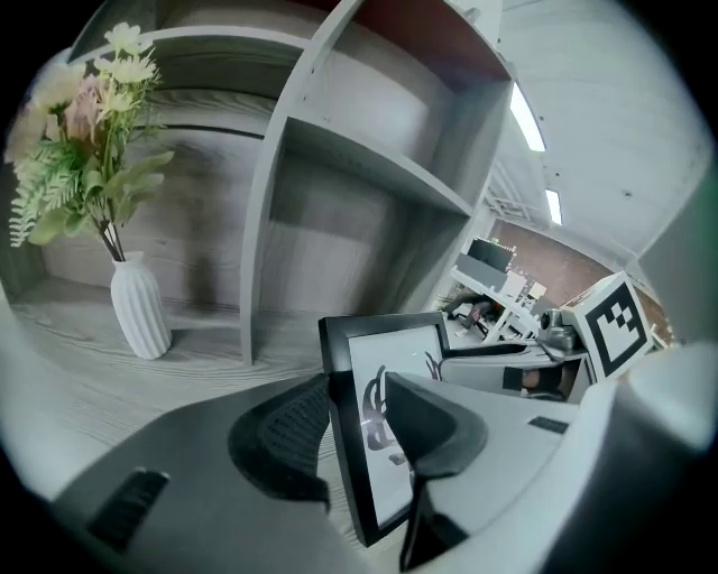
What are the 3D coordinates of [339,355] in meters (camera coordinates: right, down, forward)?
(-0.013, 0.043, 0.105)

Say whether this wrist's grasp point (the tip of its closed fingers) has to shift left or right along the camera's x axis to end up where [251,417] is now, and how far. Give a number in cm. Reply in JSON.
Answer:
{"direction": "left", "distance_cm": 4.5}

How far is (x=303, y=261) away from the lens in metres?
0.287

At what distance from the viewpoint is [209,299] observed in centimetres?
24.8

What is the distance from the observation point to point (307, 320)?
318 millimetres

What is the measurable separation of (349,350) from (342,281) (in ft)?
0.784

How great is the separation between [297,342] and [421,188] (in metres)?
0.286

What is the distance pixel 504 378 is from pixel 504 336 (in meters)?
2.722

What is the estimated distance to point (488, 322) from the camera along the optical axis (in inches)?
91.79

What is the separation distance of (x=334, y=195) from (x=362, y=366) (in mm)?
251

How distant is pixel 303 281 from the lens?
1.005ft

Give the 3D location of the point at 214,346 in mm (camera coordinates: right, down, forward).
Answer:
(-201, 80, 188)

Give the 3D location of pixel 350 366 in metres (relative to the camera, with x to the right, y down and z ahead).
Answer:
(-0.005, 0.051, 0.107)

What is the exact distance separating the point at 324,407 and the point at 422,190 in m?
0.246

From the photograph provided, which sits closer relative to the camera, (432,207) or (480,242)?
(432,207)

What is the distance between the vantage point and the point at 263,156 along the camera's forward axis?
0.098 m

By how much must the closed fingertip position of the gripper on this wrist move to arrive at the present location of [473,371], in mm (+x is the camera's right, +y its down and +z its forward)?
(93, 19, 13)

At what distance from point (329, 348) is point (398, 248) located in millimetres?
283

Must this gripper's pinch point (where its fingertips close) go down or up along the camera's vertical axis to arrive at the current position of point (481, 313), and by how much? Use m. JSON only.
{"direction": "down", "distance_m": 0.293}

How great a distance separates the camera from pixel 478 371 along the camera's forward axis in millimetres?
120

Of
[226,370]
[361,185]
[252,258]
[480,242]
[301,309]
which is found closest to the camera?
[252,258]

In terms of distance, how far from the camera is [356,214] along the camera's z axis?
0.281 m

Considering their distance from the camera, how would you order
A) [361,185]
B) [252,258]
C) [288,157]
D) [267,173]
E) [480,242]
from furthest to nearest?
[480,242] → [361,185] → [288,157] → [252,258] → [267,173]

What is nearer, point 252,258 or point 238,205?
point 252,258

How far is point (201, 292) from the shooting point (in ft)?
0.775

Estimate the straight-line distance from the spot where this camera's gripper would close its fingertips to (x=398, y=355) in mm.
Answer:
26
